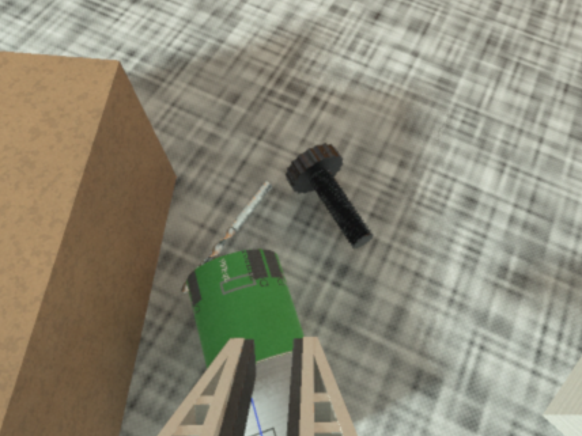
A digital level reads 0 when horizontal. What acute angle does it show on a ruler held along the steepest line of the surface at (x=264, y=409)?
roughly 6°
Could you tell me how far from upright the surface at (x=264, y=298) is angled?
roughly 63°
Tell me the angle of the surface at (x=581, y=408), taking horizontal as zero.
roughly 90°
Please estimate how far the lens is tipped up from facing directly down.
roughly 24°
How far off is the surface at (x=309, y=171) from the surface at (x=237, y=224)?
roughly 3.6 cm
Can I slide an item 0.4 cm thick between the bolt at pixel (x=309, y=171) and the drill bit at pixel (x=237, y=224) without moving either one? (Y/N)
Y
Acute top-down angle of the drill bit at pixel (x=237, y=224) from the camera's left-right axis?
roughly 56°
